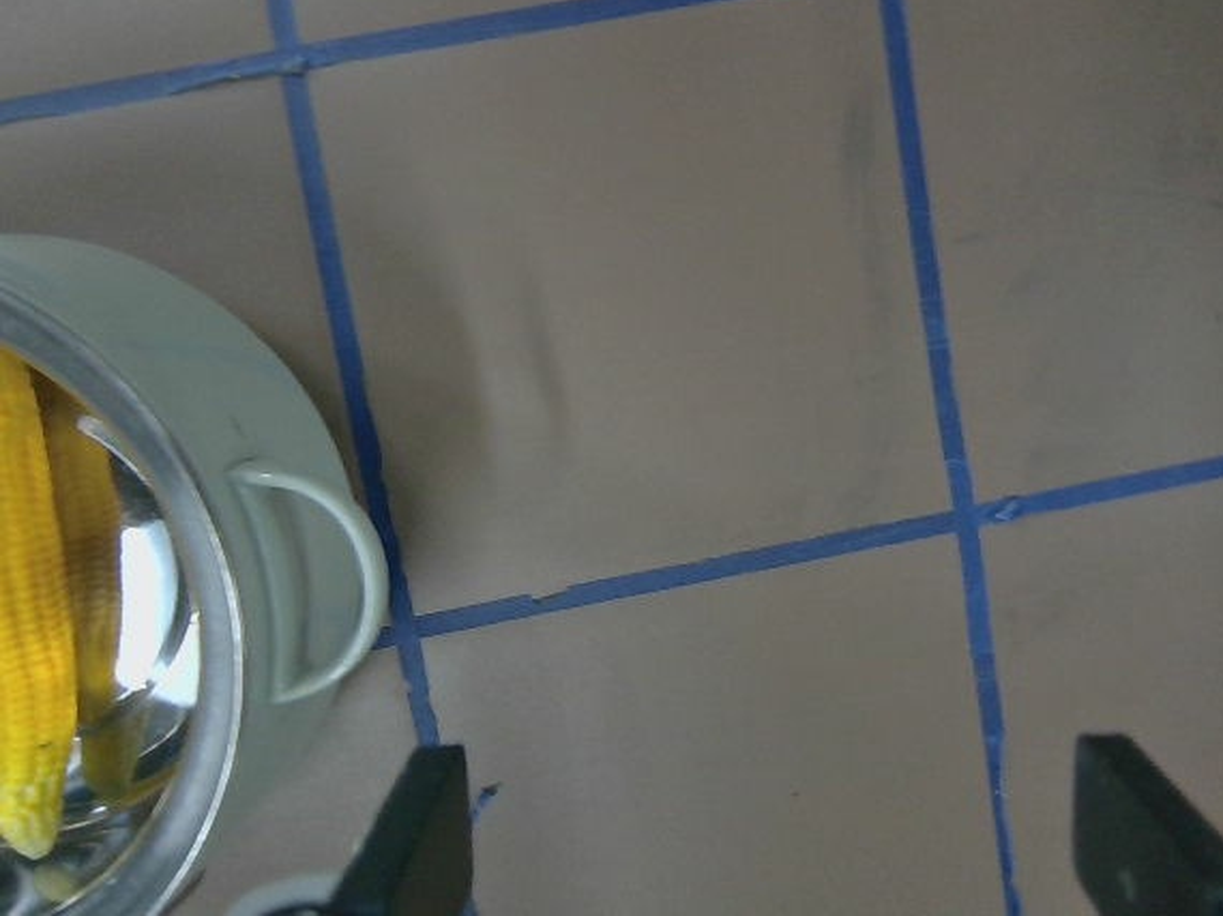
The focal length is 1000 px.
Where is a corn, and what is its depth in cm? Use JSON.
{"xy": [35, 606], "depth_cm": 33.7}
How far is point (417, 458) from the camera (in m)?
0.416
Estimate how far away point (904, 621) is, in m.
0.437
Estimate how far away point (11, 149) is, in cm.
39.2
